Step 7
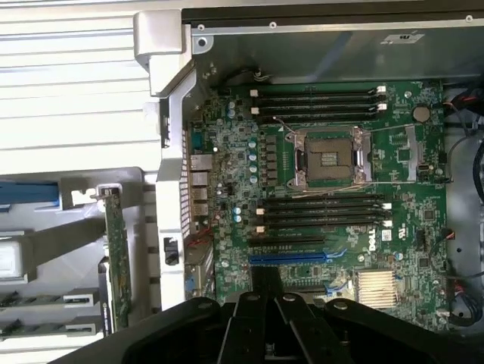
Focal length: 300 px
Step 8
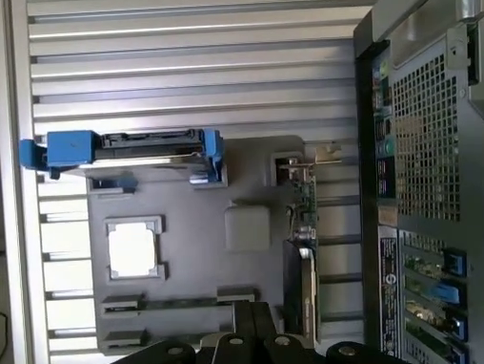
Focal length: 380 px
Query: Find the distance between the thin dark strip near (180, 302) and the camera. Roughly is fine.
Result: 36 cm.
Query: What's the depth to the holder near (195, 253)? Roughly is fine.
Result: 37 cm.
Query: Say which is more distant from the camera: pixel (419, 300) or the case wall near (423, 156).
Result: Pixel (419, 300).
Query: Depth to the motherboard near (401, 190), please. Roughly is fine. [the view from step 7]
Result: 36 cm.
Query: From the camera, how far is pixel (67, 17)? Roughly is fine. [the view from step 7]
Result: 38 cm.
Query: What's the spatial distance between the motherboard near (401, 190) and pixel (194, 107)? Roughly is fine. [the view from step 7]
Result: 26 cm.
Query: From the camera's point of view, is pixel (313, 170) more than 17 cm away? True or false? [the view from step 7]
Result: True.
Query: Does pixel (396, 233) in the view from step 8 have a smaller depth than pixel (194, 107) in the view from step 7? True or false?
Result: False.
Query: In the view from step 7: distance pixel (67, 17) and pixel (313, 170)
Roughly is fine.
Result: 37 cm.
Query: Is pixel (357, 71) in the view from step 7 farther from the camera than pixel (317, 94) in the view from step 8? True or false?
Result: False.
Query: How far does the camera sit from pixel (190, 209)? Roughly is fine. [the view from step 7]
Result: 33 cm.
